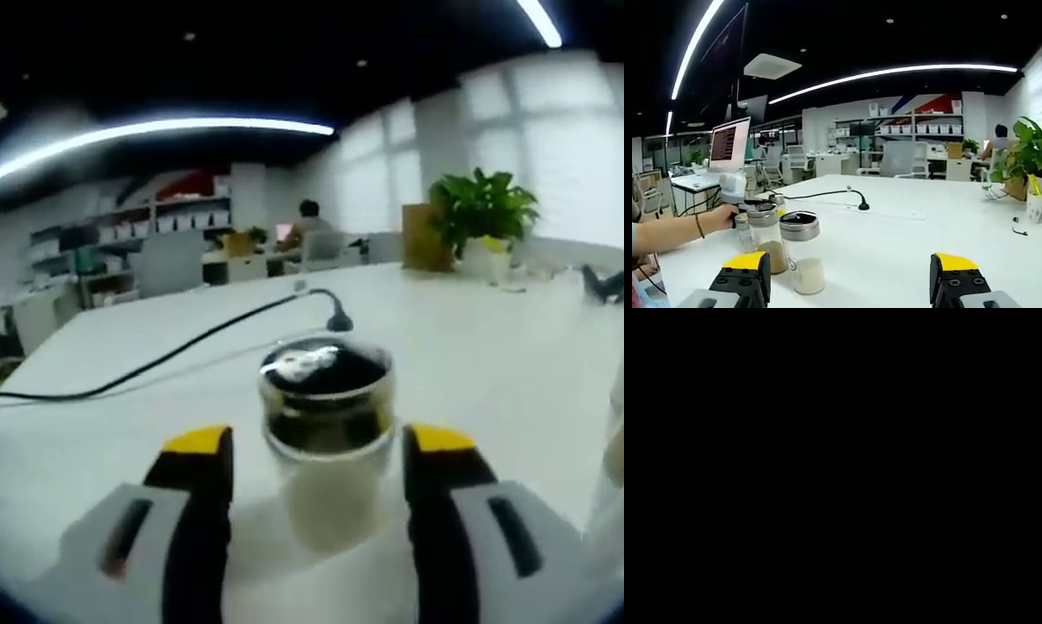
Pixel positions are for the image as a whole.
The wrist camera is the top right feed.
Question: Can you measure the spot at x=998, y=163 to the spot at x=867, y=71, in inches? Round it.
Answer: 147 inches.

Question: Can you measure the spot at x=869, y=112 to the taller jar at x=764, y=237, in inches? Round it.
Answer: 217 inches.

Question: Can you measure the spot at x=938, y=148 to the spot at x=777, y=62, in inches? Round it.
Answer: 132 inches.

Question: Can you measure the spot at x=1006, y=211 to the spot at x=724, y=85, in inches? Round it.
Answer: 46 inches.

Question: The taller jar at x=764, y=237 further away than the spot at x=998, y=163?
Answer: No.

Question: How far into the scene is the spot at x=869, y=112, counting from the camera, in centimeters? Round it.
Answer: 545 centimeters.

